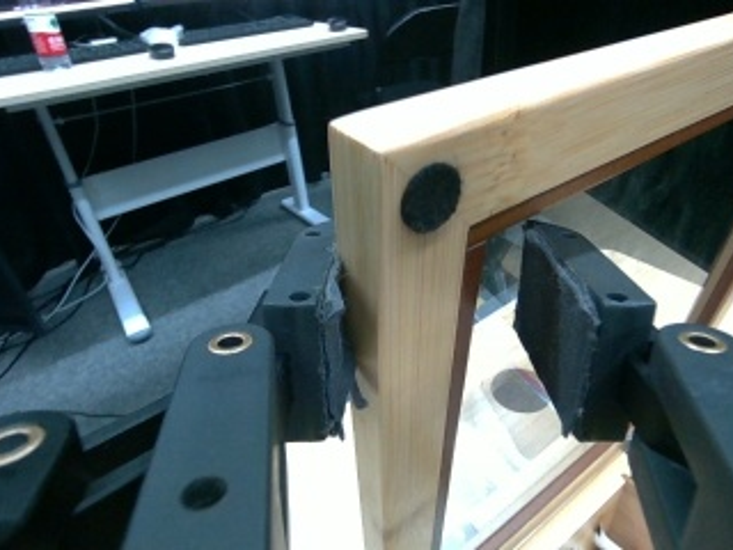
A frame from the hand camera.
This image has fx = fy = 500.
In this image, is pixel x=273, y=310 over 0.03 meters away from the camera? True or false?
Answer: True.
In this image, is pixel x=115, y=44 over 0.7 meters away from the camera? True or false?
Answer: True.
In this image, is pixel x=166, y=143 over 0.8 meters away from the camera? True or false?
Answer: True.
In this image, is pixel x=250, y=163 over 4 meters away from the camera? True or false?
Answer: False.
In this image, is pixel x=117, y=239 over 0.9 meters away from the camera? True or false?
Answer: True.
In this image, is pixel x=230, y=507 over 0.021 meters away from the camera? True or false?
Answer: True.
